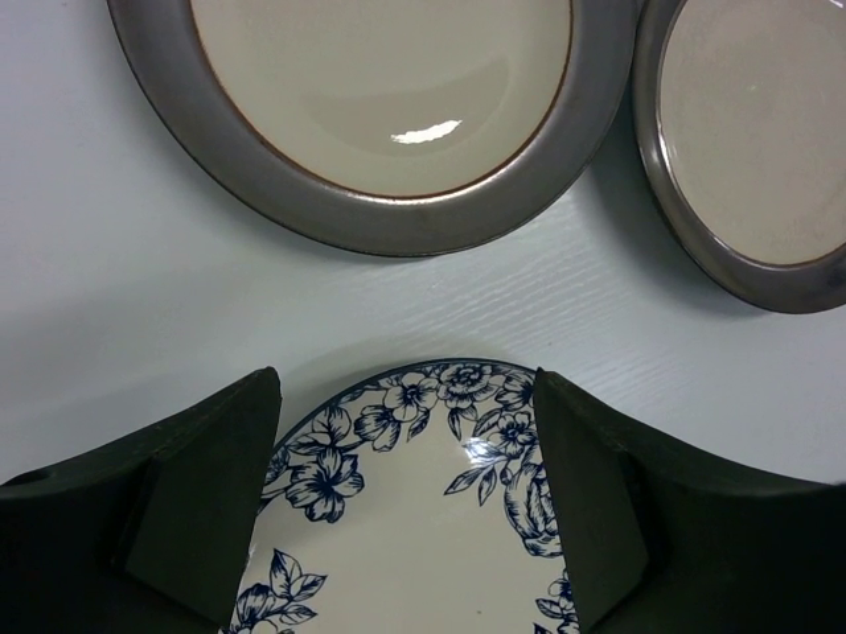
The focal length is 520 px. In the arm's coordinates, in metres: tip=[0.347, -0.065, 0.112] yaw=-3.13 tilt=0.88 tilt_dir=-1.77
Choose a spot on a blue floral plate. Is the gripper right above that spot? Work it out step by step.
Blue floral plate: pixel (406, 521)
Where the gripper would land: (363, 353)
Offset right in the image ≈ 0.020 m
Offset up in the image ≈ -0.084 m
Image right, in the arm's axes = (cos(yaw), sin(yaw)) = (cos(-3.13), sin(-3.13)) = (-1.000, -0.012)
Image up, in the arm's axes = (-sin(yaw), cos(yaw)) = (0.012, -1.000)
Move = offset right × image right + offset up × image up = 0.020 × (-1.000, -0.012) + (-0.084) × (0.012, -1.000) = (-0.021, 0.084) m
New position = tip + move = (0.347, -0.065) + (-0.021, 0.084) = (0.326, 0.019) m
Distance to move = √((-0.021)² + 0.084²) = 0.087 m
Lined up (within 0.02 m)? 0.087 ≥ 0.02, so no
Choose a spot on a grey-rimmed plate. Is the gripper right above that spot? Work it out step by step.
Grey-rimmed plate: pixel (156, 32)
Where the gripper would land: (363, 353)
Offset right in the image ≈ -0.081 m
Offset up in the image ≈ 0.127 m
Image right, in the arm's axes = (cos(yaw), sin(yaw)) = (cos(-3.13), sin(-3.13)) = (-1.000, -0.012)
Image up, in the arm's axes = (-sin(yaw), cos(yaw)) = (0.012, -1.000)
Move = offset right × image right + offset up × image up = -0.081 × (-1.000, -0.012) + 0.127 × (0.012, -1.000) = (0.083, -0.126) m
New position = tip + move = (0.347, -0.065) + (0.083, -0.126) = (0.430, -0.191) m
Distance to move = √(0.083² + (-0.126)²) = 0.151 m
Lined up (within 0.02 m)? 0.151 ≥ 0.02, so no
